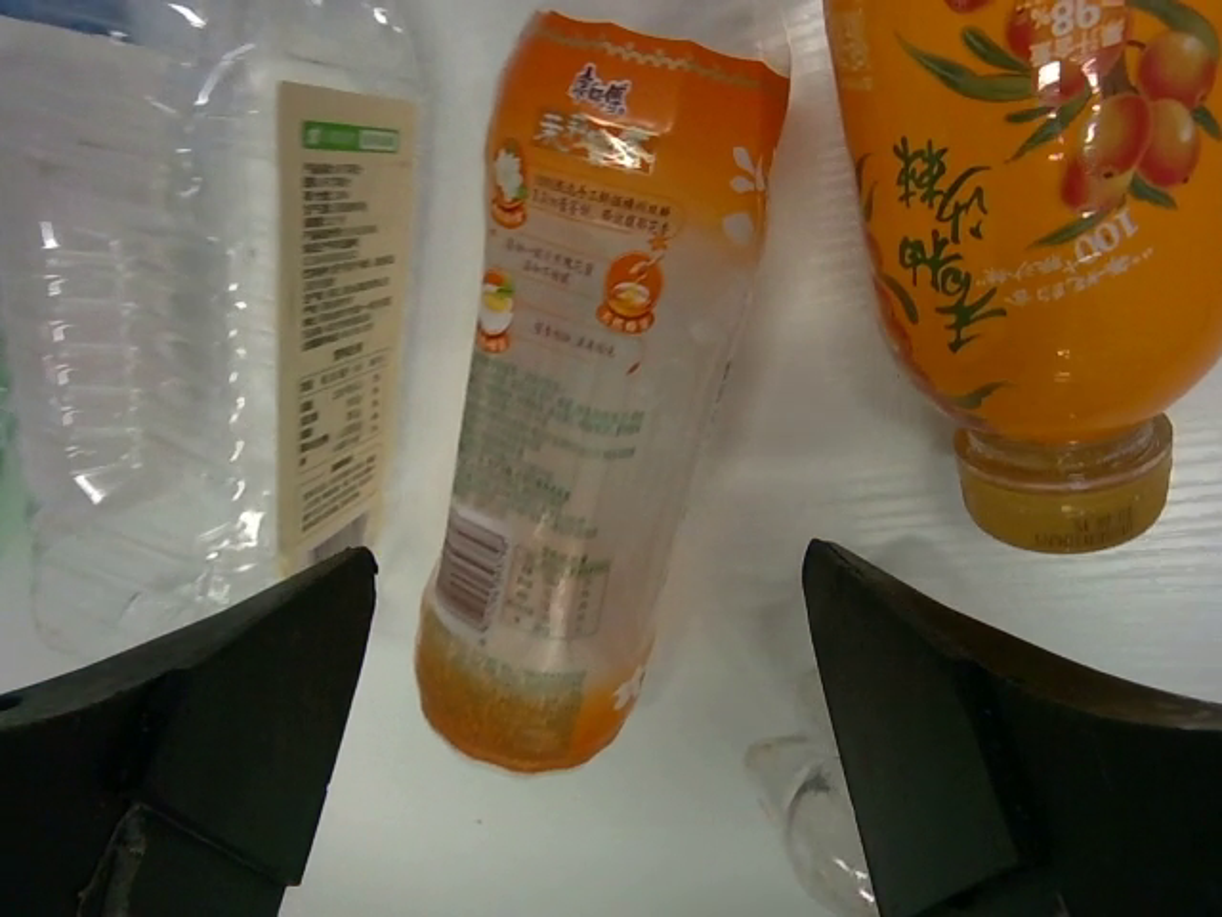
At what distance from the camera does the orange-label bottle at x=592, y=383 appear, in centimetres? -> about 15.3 cm
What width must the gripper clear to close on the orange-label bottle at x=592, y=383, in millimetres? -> about 53 mm
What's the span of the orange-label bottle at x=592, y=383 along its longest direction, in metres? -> about 0.168 m
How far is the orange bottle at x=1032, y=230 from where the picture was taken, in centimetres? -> about 11.1 cm
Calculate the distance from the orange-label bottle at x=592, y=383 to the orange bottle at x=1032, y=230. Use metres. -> about 0.081 m
